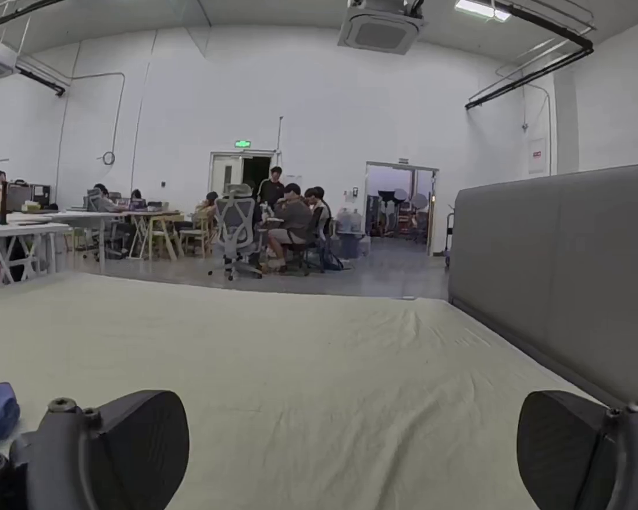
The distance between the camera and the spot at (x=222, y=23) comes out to 6.49 metres.
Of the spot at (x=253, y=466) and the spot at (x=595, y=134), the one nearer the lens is the spot at (x=253, y=466).
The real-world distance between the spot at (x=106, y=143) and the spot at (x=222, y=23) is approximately 4.03 metres.
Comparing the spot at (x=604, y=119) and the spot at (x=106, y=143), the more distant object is the spot at (x=106, y=143).
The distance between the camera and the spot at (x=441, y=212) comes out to 7.35 metres.
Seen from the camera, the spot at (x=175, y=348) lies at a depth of 0.81 metres.
